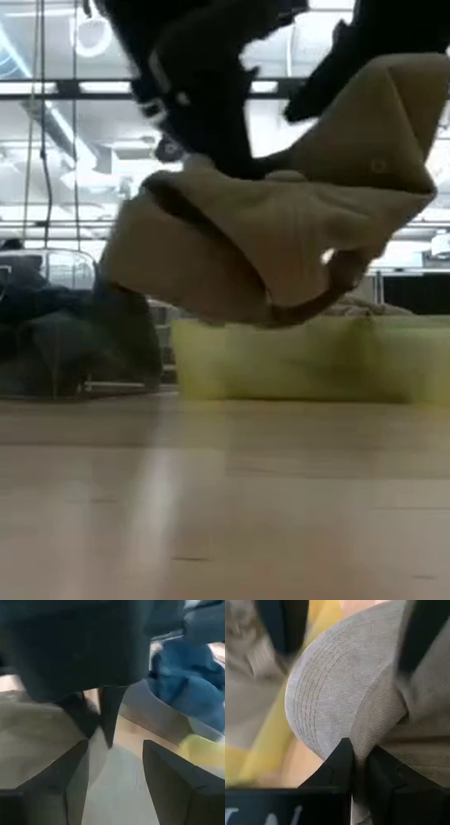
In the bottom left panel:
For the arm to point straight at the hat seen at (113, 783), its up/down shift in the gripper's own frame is 14.2 centimetres down.
